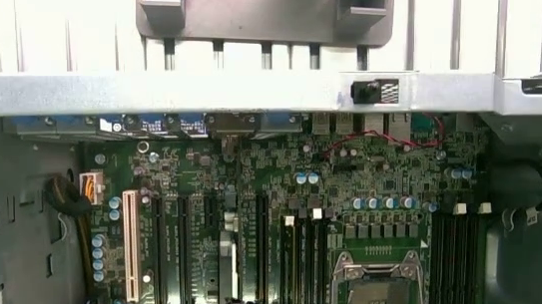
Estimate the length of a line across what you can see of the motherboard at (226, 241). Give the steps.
True size ≈ 27.6 cm
Opposite edges: (92, 241), (436, 241)
Apparent size = 436 − 92 = 344 px
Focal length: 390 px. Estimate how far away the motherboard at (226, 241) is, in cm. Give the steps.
Distance = focal length × true size ÷ apparent size = 390 × 27.6 ÷ 344 = 31.3 cm
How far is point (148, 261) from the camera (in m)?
0.312
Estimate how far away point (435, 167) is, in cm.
31.5
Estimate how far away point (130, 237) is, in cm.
30.0
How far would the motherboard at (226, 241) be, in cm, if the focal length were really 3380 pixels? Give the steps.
Distance = focal length × true size ÷ apparent size = 3380 × 27.6 ÷ 344 = 271.2 cm
